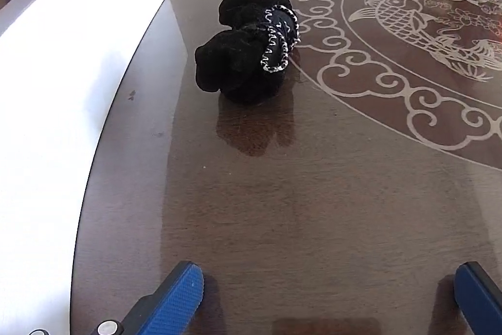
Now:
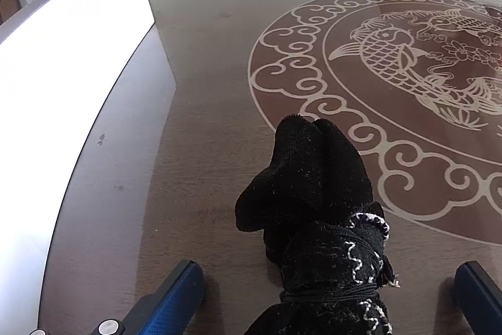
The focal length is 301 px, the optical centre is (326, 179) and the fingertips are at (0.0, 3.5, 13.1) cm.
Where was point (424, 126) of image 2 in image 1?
[439, 76]
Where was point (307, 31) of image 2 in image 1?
out of view
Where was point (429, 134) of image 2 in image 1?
[444, 83]
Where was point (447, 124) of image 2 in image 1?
[459, 75]
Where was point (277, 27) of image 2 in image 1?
out of view
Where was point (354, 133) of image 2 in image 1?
[380, 80]
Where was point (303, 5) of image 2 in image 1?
out of view
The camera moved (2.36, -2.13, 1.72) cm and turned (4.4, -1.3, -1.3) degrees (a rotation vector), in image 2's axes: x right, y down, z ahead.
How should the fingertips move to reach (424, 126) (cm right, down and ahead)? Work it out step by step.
Match in image 1: (439, 76)
Lens distortion: too large to triangulate
Depth by eye ≈ 16.7 cm
Right of the camera ≈ 5.7 cm
Down from the camera ≈ -3.1 cm
Offset = (right, down, depth) - fingertips = (5.7, -3.1, 16.7) - (0.0, 3.5, 13.1) = (5.7, -6.6, 3.6) cm
Would closing now pinch that exact spot? no
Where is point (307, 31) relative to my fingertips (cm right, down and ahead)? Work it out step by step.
Match in image 1: out of view, so can't triangulate
Depth by eye ≈ 23.6 cm
Right of the camera ≈ -1.6 cm
Down from the camera ≈ -12.7 cm
Offset = (right, down, depth) - fingertips = (-1.6, -12.7, 23.6) - (0.0, 3.5, 13.1) = (-1.6, -16.2, 10.5) cm
Would closing now pinch that exact spot? no
